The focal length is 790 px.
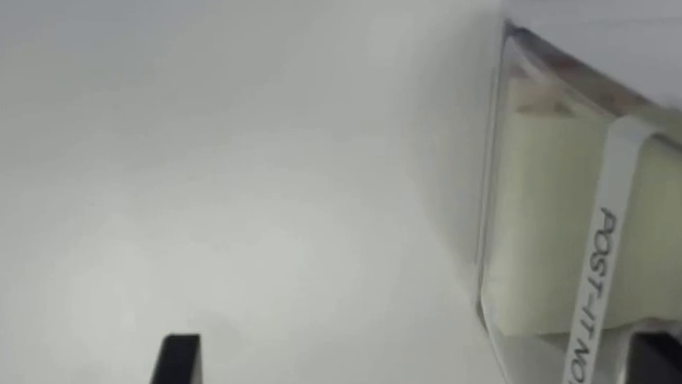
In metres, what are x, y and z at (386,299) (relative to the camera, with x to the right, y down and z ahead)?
(0.017, 0.041, 0.304)

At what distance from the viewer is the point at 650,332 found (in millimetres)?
159

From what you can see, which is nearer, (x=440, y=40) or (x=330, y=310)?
(x=440, y=40)

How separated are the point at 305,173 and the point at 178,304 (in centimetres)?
7.0

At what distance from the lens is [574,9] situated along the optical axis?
266 millimetres

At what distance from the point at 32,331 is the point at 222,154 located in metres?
0.10

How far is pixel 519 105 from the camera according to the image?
9.85 inches

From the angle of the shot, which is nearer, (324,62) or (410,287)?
(324,62)

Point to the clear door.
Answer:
(593,315)

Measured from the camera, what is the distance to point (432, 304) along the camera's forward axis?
308 mm

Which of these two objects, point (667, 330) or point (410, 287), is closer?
point (667, 330)

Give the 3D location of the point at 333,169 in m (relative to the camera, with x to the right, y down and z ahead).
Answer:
(-0.003, -0.008, 0.277)

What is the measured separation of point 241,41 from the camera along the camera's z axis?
0.830 ft

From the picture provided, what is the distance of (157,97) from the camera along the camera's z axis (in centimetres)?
25.6

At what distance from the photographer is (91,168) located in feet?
0.86

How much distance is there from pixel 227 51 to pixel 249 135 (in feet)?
0.10

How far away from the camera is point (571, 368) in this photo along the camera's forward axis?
21.0 centimetres

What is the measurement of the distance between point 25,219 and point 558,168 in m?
0.17
